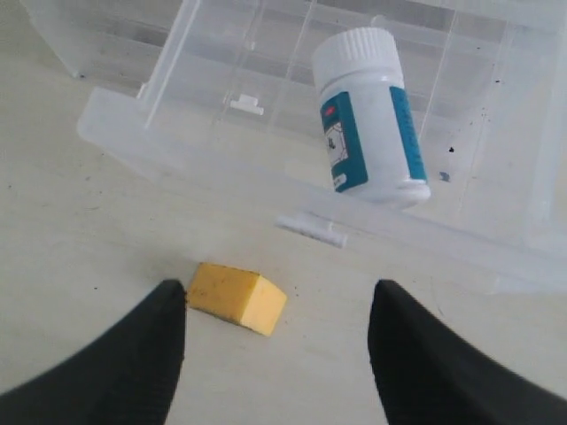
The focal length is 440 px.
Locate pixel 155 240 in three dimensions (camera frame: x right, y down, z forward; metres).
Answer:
(-0.100, 0.037, 0.347)

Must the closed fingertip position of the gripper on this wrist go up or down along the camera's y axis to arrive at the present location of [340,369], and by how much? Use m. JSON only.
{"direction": "down", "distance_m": 0.091}

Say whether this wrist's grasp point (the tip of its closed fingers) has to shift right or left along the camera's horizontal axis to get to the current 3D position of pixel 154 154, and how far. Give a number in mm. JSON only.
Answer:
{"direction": "left", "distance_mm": 44}

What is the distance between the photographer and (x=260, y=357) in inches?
12.27

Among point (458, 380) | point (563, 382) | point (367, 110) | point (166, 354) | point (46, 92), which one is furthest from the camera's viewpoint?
point (46, 92)

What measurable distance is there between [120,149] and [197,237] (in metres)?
0.201

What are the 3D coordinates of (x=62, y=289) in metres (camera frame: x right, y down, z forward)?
(-0.167, 0.073, 0.336)

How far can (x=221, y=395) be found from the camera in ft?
0.996

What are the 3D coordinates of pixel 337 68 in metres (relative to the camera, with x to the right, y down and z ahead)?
(0.022, -0.050, 0.174)

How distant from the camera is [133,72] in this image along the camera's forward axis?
1.227 feet

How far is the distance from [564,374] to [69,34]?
1.465 feet

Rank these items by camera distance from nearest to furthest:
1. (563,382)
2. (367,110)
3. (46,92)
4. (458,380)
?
(458,380) → (367,110) → (563,382) → (46,92)

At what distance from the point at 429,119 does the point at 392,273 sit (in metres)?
0.116

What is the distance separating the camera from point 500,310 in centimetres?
31.6

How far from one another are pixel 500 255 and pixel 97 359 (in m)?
0.115

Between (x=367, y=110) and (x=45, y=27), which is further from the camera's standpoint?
(x=45, y=27)

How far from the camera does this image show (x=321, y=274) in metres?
0.331

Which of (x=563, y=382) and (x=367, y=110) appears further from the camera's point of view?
(x=563, y=382)

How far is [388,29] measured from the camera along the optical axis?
241 millimetres

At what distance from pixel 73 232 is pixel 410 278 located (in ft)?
0.875

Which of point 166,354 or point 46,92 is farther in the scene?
point 46,92

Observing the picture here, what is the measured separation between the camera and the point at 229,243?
1.127 feet

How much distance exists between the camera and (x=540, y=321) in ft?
1.022

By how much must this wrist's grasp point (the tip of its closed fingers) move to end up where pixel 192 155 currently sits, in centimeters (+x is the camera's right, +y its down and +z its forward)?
(-3.1, -4.5, 3.5)

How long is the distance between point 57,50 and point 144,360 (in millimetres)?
388

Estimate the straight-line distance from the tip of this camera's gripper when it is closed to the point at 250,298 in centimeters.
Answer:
16.5

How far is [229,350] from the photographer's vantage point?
31.4 cm
